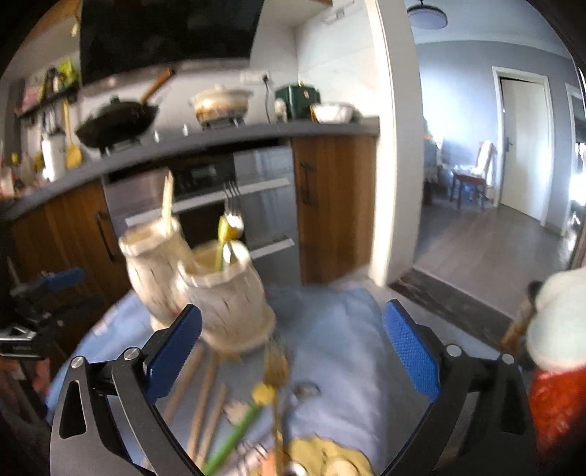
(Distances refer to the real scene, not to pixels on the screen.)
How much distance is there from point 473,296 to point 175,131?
1.80m

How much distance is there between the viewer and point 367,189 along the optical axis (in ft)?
3.15

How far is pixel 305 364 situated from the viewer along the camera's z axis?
0.765 feet

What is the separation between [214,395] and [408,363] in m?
0.21

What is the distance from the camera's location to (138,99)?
0.76 metres

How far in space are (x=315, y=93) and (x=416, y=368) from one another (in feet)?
4.22

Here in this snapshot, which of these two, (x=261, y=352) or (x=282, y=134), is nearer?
(x=261, y=352)

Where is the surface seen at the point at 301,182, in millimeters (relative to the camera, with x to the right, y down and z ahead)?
(28, -206, 762)

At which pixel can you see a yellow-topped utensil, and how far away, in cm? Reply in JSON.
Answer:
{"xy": [223, 234], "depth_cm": 25.5}

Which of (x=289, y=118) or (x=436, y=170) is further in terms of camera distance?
(x=436, y=170)

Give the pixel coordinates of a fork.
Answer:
(232, 205)

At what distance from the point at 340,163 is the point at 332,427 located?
2.755 feet

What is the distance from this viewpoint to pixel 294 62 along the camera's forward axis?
1085mm

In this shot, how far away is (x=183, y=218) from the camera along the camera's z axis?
1.943 feet

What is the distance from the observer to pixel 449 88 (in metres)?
2.04

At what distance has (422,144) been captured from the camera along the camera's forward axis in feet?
3.01

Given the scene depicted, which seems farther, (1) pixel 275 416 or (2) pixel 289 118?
(2) pixel 289 118

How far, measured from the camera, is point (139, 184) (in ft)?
1.61

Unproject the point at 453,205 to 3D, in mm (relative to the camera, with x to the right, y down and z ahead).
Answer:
(1992, -455, 2261)
